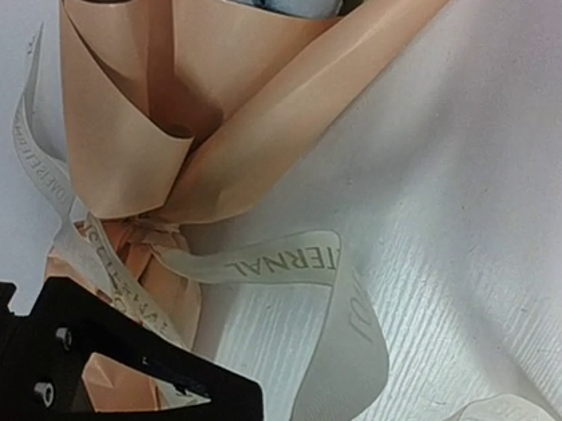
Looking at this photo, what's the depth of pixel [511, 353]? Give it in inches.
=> Pixel [511, 353] sits about 8.7 inches away.
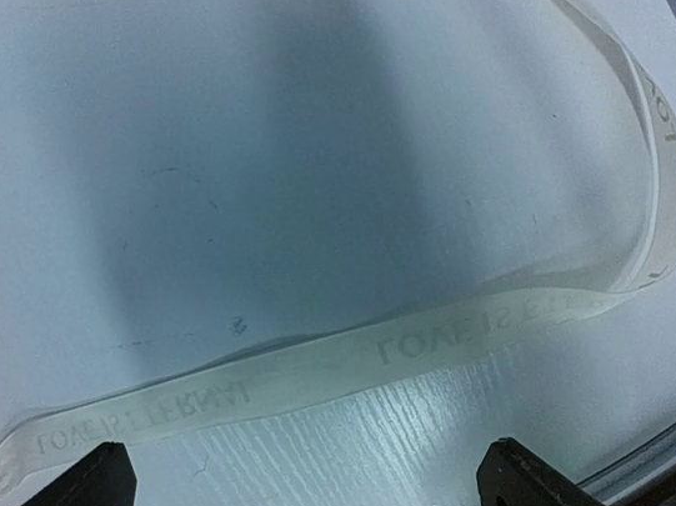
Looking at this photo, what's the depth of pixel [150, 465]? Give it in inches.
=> Pixel [150, 465] sits about 6.3 inches away.
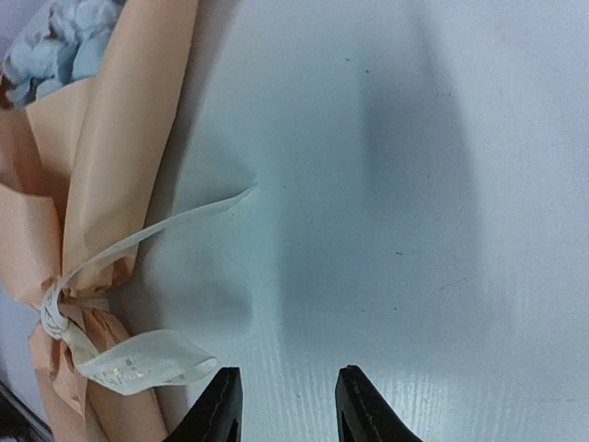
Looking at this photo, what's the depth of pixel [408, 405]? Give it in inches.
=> Pixel [408, 405] sits about 5.0 inches away.
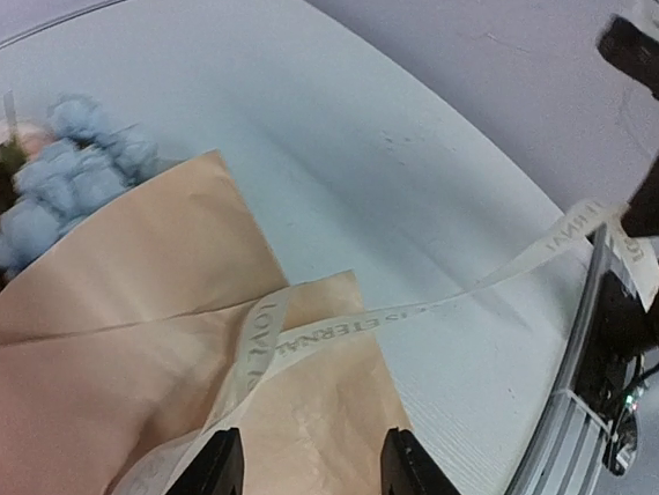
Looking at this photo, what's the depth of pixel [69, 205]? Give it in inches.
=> Pixel [69, 205] sits about 7.6 inches away.
